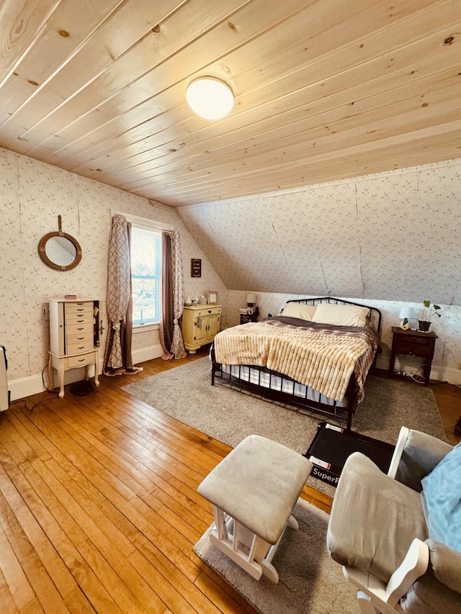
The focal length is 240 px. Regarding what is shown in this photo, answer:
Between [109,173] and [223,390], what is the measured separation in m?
2.97

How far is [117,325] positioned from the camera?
135 inches

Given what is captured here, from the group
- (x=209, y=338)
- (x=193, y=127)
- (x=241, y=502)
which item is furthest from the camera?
(x=209, y=338)

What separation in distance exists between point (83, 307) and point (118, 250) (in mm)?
940

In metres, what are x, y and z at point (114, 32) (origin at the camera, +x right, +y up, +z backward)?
(-0.54, 1.26, -1.12)

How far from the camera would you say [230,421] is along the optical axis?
8.07ft

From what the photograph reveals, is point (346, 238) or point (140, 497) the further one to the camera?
point (346, 238)

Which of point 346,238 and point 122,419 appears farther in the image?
point 346,238

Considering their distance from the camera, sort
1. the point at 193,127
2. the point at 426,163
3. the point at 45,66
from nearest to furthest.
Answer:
1. the point at 45,66
2. the point at 193,127
3. the point at 426,163

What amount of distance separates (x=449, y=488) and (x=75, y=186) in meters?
4.09

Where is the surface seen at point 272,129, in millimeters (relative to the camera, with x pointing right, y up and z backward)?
(315, 1323, -1815)

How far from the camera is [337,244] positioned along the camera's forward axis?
3436mm

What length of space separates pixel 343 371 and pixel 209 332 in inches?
117

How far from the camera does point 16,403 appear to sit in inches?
104

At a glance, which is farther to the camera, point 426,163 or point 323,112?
point 426,163

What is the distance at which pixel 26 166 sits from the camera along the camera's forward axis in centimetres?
257

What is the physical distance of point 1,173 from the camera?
2.42 meters

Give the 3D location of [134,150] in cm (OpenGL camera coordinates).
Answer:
(-88, 144, -224)

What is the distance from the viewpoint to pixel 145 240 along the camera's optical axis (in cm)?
391

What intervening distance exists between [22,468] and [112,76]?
8.83 ft

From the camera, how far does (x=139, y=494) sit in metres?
1.64

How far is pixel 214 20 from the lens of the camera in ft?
3.40

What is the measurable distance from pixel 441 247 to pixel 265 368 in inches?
99.8
